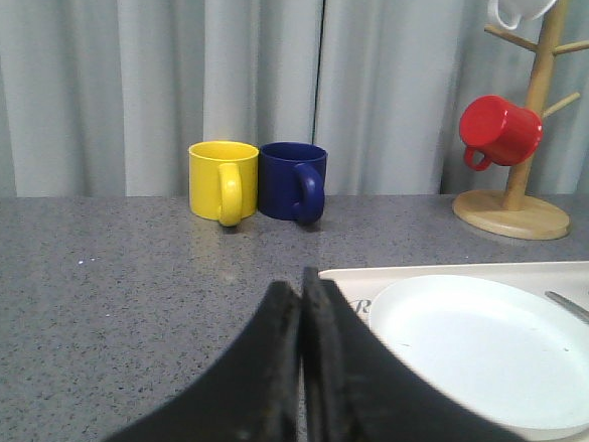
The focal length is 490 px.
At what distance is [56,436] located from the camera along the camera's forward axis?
1.021 ft

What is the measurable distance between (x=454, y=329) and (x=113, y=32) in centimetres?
52.1

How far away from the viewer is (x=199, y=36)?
24.57 inches

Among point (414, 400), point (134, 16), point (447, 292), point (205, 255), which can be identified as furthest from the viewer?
point (134, 16)

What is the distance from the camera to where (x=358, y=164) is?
72.1cm

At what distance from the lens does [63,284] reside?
1.542ft

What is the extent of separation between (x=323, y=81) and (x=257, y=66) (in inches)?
3.56

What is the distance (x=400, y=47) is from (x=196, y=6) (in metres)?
0.269

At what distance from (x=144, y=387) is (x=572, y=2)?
72.1cm

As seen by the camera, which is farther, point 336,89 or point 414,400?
point 336,89

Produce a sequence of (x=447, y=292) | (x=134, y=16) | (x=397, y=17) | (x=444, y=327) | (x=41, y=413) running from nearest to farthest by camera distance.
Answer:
(x=41, y=413), (x=444, y=327), (x=447, y=292), (x=134, y=16), (x=397, y=17)

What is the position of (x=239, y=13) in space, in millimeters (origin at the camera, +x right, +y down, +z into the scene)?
(-69, -258, 606)

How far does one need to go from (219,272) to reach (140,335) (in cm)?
11.7

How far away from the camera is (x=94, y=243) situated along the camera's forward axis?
55.0cm

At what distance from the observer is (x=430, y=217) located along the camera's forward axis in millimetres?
661

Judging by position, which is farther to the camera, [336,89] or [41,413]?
[336,89]

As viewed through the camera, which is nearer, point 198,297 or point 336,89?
point 198,297

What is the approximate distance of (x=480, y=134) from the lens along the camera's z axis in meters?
0.575

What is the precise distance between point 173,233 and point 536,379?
0.397 metres

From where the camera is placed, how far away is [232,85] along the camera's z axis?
0.637 meters

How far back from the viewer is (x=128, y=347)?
0.390m

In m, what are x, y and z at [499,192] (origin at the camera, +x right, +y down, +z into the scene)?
(0.304, -0.042, 0.731)

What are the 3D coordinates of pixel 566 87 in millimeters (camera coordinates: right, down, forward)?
(398, -196, 717)
